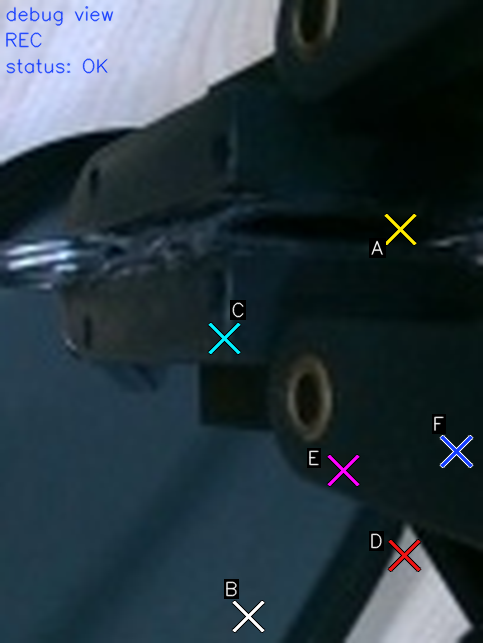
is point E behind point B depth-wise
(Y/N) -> N
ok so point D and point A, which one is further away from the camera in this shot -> point D
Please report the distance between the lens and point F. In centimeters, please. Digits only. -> 6
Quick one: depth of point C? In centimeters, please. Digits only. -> 8
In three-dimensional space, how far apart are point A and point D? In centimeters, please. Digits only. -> 22
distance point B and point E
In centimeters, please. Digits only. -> 23
